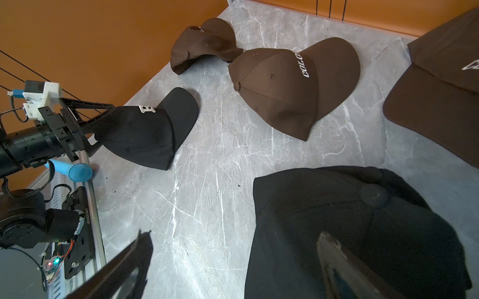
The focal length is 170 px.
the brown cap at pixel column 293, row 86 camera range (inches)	10.6
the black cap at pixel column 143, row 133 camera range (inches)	15.1
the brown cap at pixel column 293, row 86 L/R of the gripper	right
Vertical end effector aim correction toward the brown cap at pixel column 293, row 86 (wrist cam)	up
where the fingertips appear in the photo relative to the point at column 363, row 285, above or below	above
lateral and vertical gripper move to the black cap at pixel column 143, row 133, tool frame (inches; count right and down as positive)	(-8.3, 2.3)
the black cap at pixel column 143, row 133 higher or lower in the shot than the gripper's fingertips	higher
